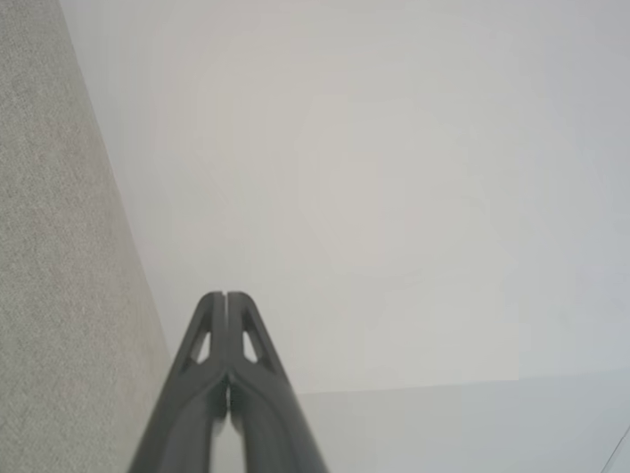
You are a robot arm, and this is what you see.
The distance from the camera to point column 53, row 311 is 23.9 centimeters.
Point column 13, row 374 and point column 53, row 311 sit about 5.1 centimeters from each other.
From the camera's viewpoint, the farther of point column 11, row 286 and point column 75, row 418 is point column 75, row 418.
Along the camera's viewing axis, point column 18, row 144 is 22.1 centimeters out.
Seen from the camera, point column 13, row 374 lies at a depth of 19.5 centimeters.
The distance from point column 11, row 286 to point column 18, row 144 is 8.3 centimeters.
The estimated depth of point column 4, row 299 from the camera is 19.3 centimeters.
